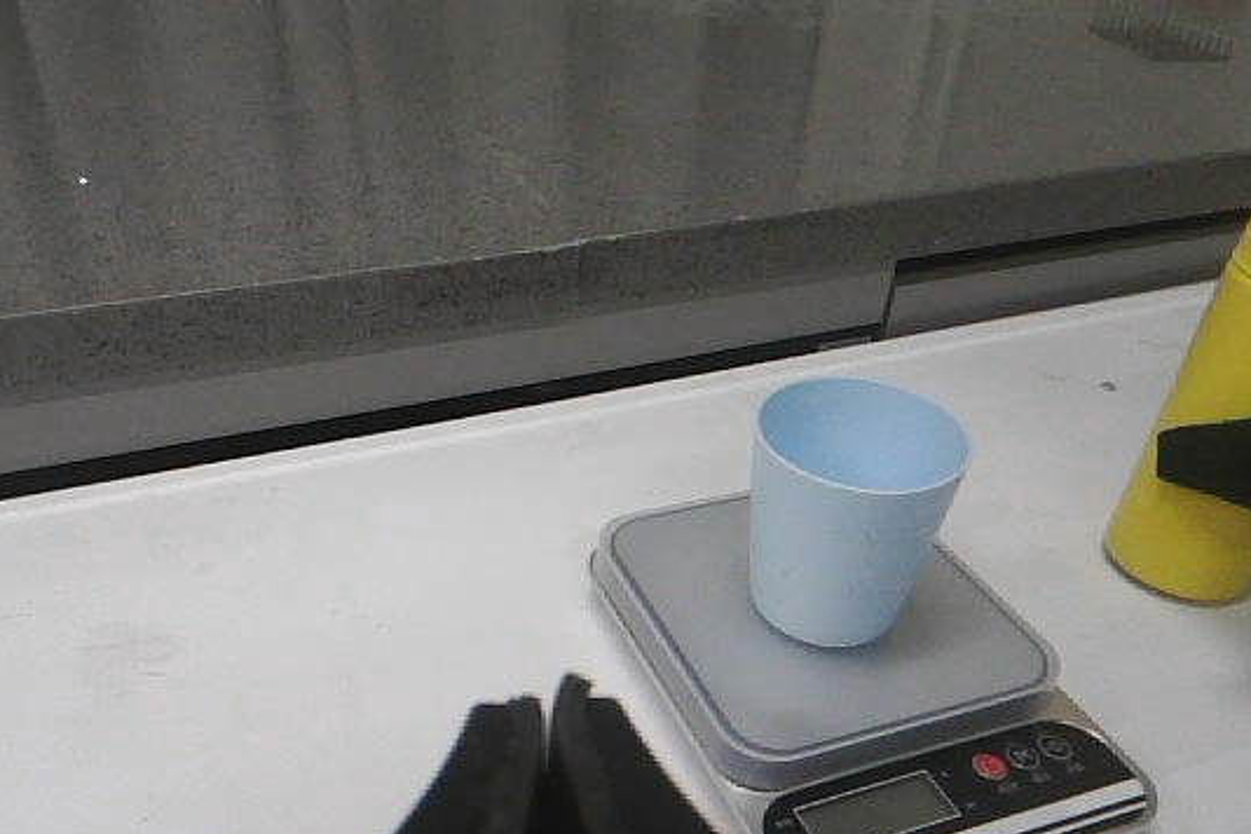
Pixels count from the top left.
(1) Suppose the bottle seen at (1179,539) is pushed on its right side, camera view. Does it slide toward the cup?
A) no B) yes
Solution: B) yes
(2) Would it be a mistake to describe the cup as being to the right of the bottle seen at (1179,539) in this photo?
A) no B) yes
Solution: B) yes
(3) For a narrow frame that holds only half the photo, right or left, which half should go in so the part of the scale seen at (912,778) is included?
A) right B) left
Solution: A) right
